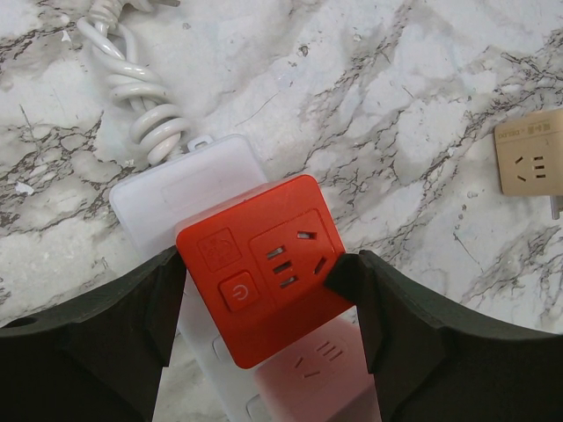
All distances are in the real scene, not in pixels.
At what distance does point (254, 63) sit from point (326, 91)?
5.1 cm

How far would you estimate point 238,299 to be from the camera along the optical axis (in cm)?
12.8

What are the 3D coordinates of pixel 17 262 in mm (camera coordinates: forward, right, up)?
(185, -145, -26)

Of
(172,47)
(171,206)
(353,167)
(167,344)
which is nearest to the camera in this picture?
(167,344)

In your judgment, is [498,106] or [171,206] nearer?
[171,206]

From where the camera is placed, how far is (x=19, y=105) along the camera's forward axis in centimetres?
18.3

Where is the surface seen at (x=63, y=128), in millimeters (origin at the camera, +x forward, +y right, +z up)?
(189, -123, 48)

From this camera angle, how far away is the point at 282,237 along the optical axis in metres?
0.134

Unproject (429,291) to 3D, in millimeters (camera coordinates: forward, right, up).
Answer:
(99, 42, -22)

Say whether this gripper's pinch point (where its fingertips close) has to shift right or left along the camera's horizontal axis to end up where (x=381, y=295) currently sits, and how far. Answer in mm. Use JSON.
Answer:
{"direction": "right", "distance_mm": 37}

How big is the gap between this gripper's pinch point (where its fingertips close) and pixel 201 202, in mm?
53

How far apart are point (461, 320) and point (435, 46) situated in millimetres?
246

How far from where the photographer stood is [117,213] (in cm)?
16.9

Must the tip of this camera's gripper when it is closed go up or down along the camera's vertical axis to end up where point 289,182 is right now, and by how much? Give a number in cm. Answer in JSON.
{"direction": "up", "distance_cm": 3.2}

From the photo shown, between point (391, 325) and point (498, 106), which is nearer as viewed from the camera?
point (391, 325)

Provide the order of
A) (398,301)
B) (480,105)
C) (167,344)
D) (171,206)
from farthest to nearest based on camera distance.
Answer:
(480,105) → (171,206) → (167,344) → (398,301)

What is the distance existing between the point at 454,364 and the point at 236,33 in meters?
0.216

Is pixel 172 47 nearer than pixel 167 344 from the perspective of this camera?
No

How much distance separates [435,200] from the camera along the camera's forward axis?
259 millimetres

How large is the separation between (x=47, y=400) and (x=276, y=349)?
0.083 metres

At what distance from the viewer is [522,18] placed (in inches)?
10.99

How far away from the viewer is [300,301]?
0.445ft

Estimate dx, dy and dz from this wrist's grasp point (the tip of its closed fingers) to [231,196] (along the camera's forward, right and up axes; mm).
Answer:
(33, -21, 29)

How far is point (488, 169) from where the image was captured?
273 millimetres

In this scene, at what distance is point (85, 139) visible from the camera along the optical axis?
19.3 cm

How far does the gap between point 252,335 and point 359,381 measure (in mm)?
52

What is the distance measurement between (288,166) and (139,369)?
15.5cm
